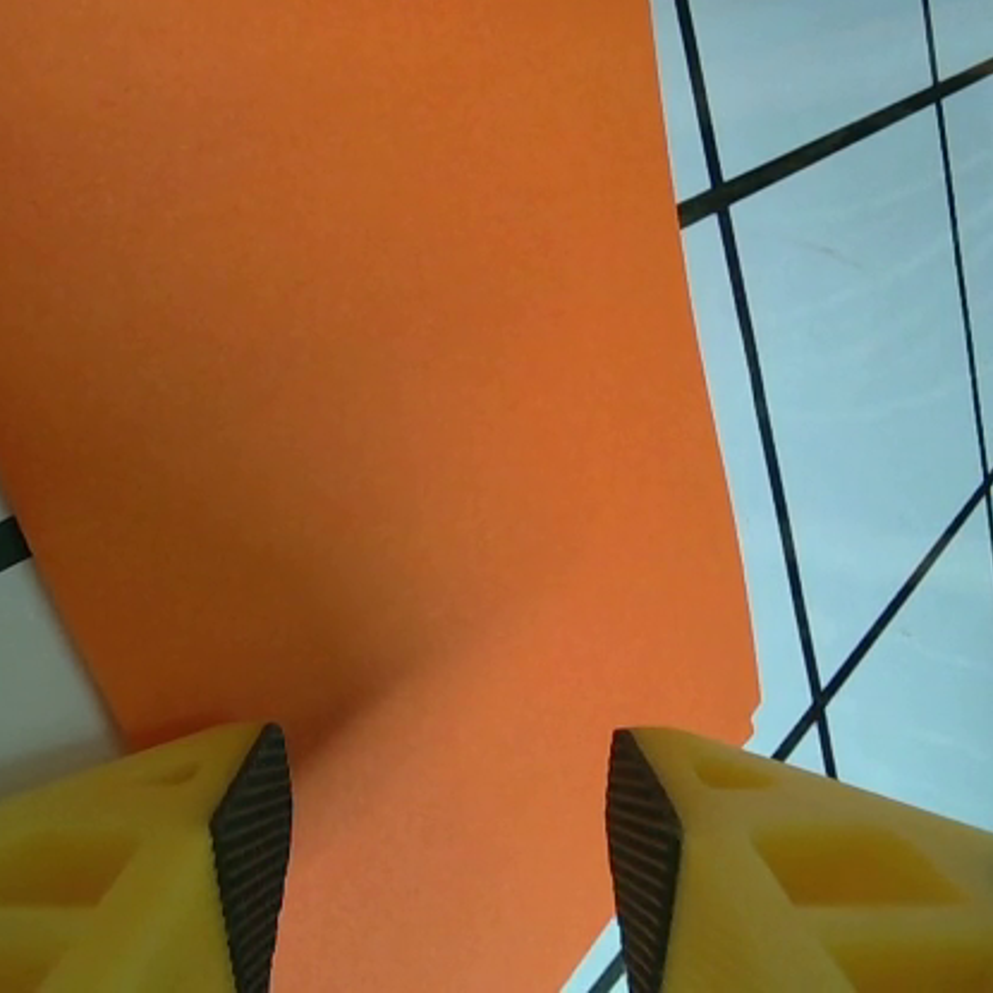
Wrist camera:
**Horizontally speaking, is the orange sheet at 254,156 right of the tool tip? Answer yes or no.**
no

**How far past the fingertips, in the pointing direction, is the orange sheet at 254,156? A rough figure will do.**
I'd say 0.03m.

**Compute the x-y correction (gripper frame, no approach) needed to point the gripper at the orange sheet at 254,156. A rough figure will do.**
Move 0.02m to the left and 0.05m up.

